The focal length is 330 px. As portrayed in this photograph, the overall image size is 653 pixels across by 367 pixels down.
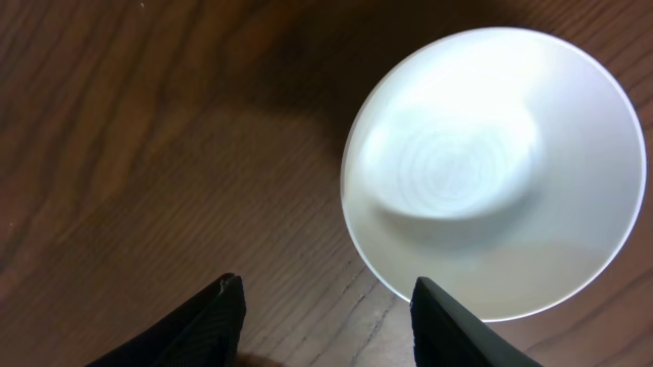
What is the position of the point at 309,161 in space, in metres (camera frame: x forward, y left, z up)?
(0.183, 0.008, 0.011)

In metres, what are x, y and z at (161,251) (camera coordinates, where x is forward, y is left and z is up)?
(0.194, 0.095, -0.041)

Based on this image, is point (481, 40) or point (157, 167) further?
point (157, 167)

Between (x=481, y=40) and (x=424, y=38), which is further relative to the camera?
(x=424, y=38)

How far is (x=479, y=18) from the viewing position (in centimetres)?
17.0

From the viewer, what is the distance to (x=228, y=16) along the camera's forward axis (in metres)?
0.18

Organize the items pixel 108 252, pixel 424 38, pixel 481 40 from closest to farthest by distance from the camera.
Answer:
pixel 481 40 < pixel 424 38 < pixel 108 252

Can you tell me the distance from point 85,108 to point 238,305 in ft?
0.52

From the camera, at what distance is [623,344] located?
18.7cm

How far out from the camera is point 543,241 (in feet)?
0.52

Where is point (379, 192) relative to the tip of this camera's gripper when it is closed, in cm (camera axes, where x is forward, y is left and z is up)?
(8.2, -3.0, 3.0)

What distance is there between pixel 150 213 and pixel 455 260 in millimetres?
171

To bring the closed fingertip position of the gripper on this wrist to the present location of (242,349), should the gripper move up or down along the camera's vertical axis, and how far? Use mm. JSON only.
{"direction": "down", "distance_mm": 66}

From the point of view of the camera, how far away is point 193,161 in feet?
0.61

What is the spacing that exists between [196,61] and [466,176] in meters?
0.16

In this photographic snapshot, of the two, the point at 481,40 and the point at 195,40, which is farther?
the point at 195,40

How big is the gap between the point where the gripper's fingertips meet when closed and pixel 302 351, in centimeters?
12.3

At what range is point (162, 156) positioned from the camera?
0.19 metres

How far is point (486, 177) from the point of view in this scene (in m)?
0.18

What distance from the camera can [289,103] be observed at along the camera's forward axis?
0.18m

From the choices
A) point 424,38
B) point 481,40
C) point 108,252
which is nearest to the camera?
point 481,40

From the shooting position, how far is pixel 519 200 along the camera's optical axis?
174 mm

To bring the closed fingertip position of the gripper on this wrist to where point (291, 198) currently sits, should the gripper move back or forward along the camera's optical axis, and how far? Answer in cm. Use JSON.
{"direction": "forward", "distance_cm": 9.1}

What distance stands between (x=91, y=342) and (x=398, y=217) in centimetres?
20.3

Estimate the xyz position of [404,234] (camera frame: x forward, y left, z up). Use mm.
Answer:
(175, -43, -28)

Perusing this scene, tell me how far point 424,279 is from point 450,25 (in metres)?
0.14

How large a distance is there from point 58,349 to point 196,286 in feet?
0.33
